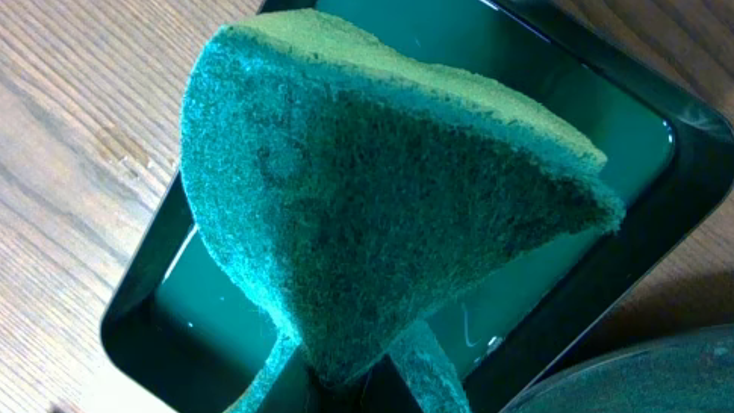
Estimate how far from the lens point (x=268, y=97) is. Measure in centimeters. Point (x=268, y=97) is at a depth of 7.4 cm.
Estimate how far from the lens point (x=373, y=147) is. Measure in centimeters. Point (x=373, y=147) is at a depth of 7.2 cm.
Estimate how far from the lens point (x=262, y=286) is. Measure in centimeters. Point (x=262, y=286) is at a depth of 8.4 cm.
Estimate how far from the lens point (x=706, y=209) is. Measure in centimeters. Point (x=706, y=209) is at a depth of 19.1 cm.
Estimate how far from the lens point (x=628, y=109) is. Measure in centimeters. Point (x=628, y=109) is at a depth of 21.9 cm.
